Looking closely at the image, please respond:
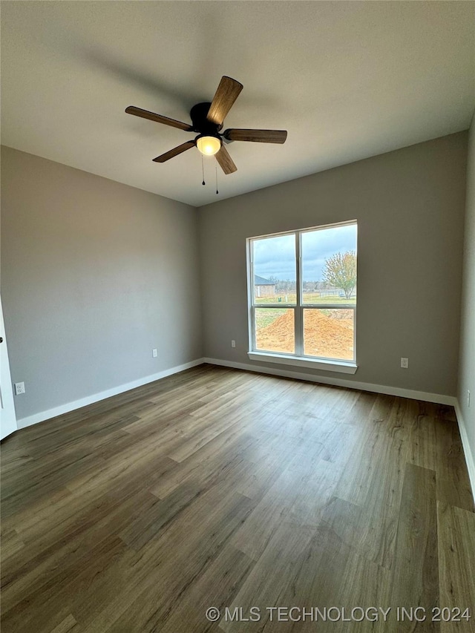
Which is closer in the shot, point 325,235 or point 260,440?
point 260,440

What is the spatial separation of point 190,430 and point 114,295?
204 centimetres

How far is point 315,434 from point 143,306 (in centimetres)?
282

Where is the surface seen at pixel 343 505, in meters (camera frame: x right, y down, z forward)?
(0.64, 1.14, 1.49)

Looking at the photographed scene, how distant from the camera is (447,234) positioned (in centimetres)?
257

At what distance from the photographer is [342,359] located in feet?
10.9

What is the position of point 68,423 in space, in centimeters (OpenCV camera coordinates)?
(-178, 113, 262)

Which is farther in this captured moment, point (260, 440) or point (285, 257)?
point (285, 257)

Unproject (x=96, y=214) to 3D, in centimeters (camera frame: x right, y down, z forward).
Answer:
(-175, -127, 310)

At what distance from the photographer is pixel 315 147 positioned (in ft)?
8.59

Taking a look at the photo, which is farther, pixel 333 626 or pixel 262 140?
pixel 262 140

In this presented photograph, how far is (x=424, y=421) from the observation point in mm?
2377

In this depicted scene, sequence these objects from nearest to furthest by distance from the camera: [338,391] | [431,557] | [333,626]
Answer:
1. [333,626]
2. [431,557]
3. [338,391]

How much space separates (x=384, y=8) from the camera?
132cm

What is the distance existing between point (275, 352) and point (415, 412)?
6.19 ft

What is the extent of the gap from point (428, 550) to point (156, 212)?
433cm

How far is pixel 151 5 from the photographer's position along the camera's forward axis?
4.17ft

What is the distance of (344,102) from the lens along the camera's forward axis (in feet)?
6.50

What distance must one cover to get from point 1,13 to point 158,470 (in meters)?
2.83

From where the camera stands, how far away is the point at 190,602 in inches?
41.1

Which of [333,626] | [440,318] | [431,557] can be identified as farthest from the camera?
[440,318]

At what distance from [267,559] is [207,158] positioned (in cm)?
331

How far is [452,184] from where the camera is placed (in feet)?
8.24
